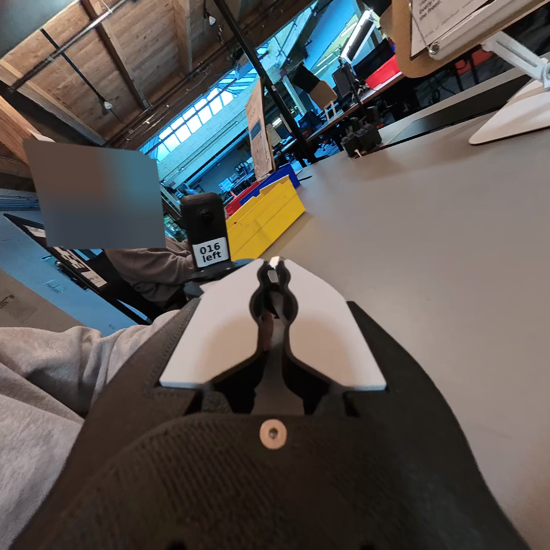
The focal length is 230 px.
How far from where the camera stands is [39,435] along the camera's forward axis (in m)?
0.228

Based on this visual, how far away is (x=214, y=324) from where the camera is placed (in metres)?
0.083

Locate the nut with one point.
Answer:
(275,262)

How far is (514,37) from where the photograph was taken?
2.352m

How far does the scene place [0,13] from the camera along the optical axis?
1444mm

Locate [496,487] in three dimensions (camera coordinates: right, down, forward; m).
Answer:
(0.104, 0.100, 0.108)

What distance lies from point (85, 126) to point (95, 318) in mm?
3418

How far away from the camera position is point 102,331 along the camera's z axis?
12.212 ft

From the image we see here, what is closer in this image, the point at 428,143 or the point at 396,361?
the point at 396,361

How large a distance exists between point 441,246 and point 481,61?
420.7 centimetres

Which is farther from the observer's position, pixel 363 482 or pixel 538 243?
pixel 538 243

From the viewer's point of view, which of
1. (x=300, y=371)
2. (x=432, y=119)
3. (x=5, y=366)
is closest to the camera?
(x=300, y=371)

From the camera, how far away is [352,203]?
467 mm

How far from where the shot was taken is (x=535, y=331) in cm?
14.0

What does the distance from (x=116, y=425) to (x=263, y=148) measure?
1446 mm

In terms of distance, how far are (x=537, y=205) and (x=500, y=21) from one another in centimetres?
19.5

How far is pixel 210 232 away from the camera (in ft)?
0.855

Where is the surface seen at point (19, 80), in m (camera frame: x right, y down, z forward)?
(-2.805, -2.144, 2.538)
